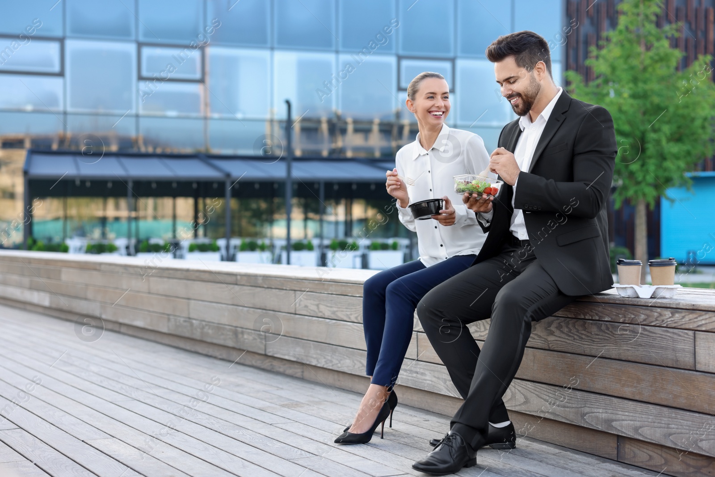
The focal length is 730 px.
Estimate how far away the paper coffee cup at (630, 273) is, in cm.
301.0
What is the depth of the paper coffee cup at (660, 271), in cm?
291.0
